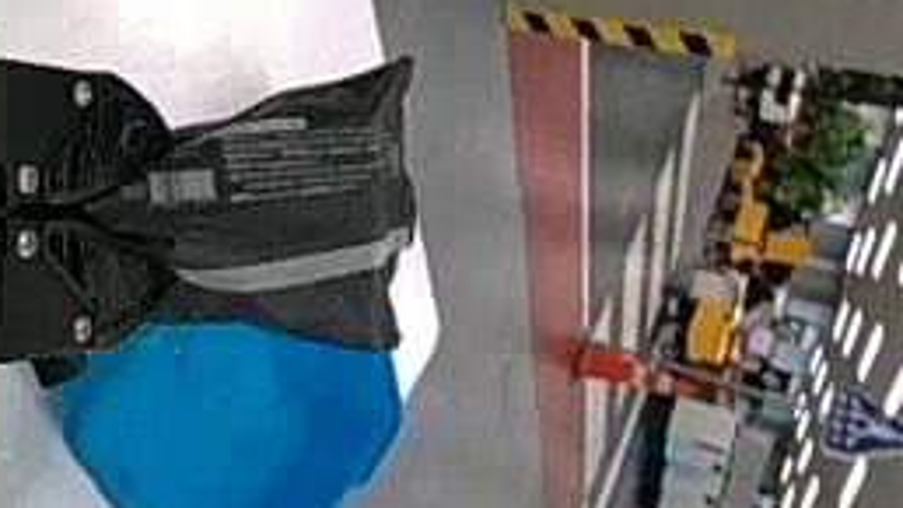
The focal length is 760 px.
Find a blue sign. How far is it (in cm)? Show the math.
Position in the image: (862, 432)
Edges: (871, 401), (871, 457)
Apparent span = 457 − 401 = 56 px
True span ≈ 31.5 cm
Depth = focal length × true span ÷ apparent span = 760 × 31.5 ÷ 56 = 427.5 cm
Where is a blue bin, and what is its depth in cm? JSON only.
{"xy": [229, 422], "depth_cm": 58.5}
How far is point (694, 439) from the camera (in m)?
8.31
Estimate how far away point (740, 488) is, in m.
8.75
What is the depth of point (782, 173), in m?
9.20
